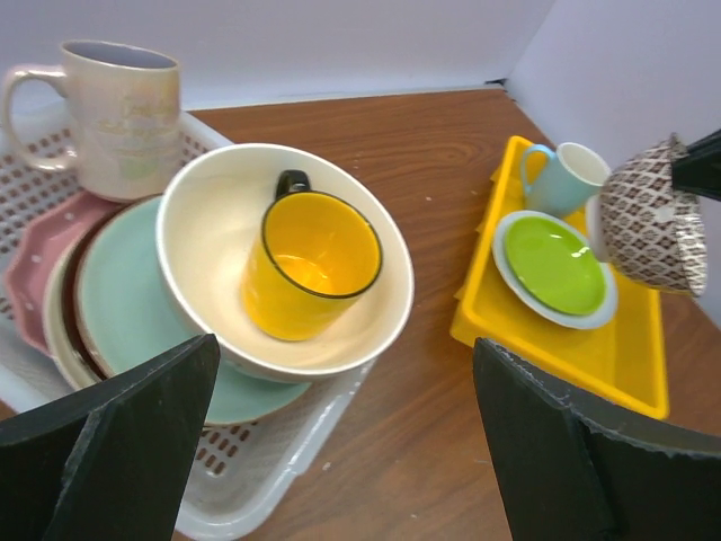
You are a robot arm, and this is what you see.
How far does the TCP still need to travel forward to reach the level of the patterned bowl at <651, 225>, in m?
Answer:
approximately 0.130 metres
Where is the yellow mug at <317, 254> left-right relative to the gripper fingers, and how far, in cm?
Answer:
3.3 centimetres to the left
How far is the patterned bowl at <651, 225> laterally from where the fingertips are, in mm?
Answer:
194 millimetres to the right
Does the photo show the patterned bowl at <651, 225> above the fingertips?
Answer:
yes
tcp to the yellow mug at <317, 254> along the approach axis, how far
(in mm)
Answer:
approximately 176 millimetres
